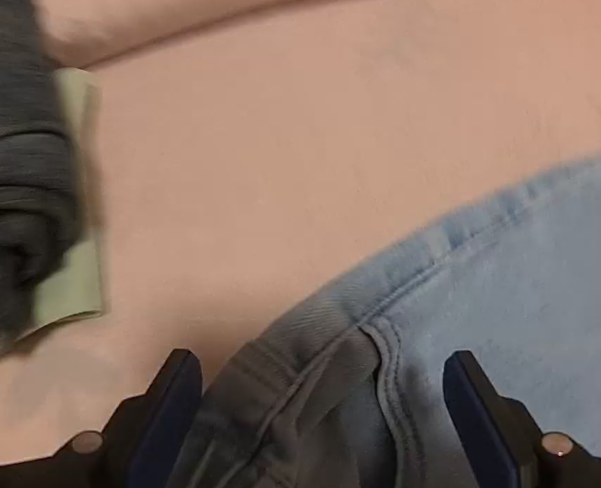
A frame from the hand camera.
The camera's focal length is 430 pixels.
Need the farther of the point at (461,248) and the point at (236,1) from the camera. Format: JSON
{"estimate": "point at (236,1)"}
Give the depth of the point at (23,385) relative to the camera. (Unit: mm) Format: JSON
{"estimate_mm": 159}
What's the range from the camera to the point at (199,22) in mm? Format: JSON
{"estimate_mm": 241}
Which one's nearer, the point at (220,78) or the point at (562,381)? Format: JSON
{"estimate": "point at (562,381)"}
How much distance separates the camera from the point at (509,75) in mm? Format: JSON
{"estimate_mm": 220}
